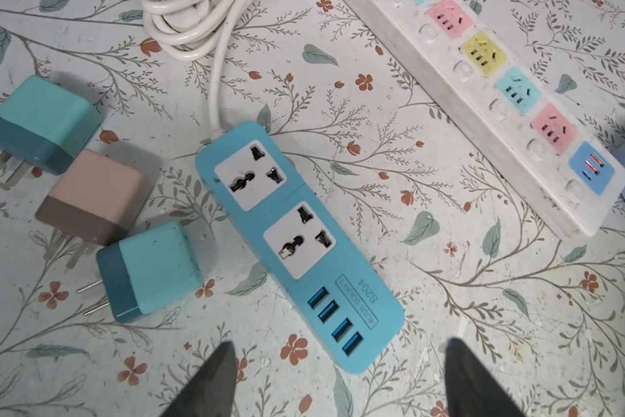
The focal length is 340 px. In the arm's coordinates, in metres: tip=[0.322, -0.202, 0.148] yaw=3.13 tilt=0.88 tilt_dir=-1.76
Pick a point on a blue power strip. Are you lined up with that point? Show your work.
Blue power strip: pixel (296, 232)
Where the gripper would land, going straight down: (292, 336)
Offset right in the image ≈ -0.004 m
Offset up in the image ≈ 0.057 m
Image right, in the arm's axes = (cos(yaw), sin(yaw)) = (cos(3.13), sin(3.13)) = (-1.000, 0.012)
Image up, in the arm's axes = (-sin(yaw), cos(yaw)) = (-0.012, -1.000)
Move = offset right × image right + offset up × image up = -0.004 × (-1.000, 0.012) + 0.057 × (-0.012, -1.000) = (0.003, -0.057) m
Goal = tip + move = (0.322, -0.202) + (0.003, -0.057) = (0.325, -0.259) m
Distance to move = √(0.003² + (-0.057)²) = 0.057 m
Lined up (within 0.02 m)? 0.057 ≥ 0.02, so no
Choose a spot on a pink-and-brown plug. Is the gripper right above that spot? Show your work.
Pink-and-brown plug: pixel (95, 201)
Where the gripper would land, going straight down: (292, 336)
Offset right in the image ≈ -0.119 m
Offset up in the image ≈ 0.069 m
Image right, in the arm's axes = (cos(yaw), sin(yaw)) = (cos(3.13), sin(3.13)) = (-1.000, 0.012)
Image up, in the arm's axes = (-sin(yaw), cos(yaw)) = (-0.012, -1.000)
Move = offset right × image right + offset up × image up = -0.119 × (-1.000, 0.012) + 0.069 × (-0.012, -1.000) = (0.118, -0.070) m
Goal = tip + move = (0.322, -0.202) + (0.118, -0.070) = (0.440, -0.272) m
Distance to move = √(0.118² + (-0.070)²) = 0.137 m
Lined up (within 0.02 m)? 0.137 ≥ 0.02, so no
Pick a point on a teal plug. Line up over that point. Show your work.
Teal plug: pixel (38, 129)
Where the gripper would land, going straight down: (292, 336)
Offset right in the image ≈ -0.158 m
Offset up in the image ≈ 0.107 m
Image right, in the arm's axes = (cos(yaw), sin(yaw)) = (cos(3.13), sin(3.13)) = (-1.000, 0.012)
Image up, in the arm's axes = (-sin(yaw), cos(yaw)) = (-0.012, -1.000)
Move = offset right × image right + offset up × image up = -0.158 × (-1.000, 0.012) + 0.107 × (-0.012, -1.000) = (0.157, -0.109) m
Goal = tip + move = (0.322, -0.202) + (0.157, -0.109) = (0.479, -0.311) m
Distance to move = √(0.157² + (-0.109)²) = 0.191 m
Lined up to begin with (within 0.02 m)? 0.191 ≥ 0.02, so no
